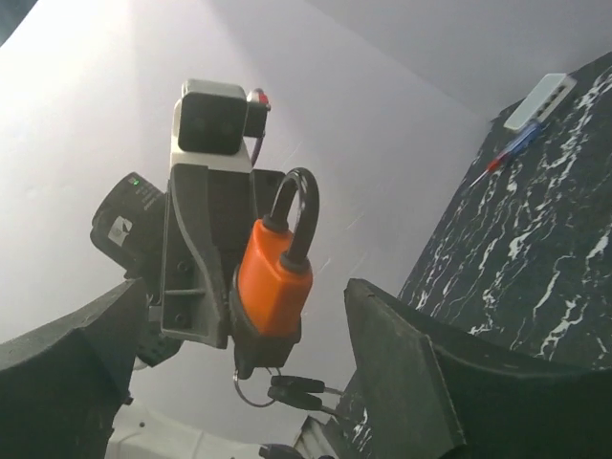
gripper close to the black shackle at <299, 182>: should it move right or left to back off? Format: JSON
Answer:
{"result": "left"}
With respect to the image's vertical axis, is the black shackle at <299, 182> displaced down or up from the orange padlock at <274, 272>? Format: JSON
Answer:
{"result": "up"}
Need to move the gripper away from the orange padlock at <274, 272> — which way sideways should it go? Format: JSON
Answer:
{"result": "left"}
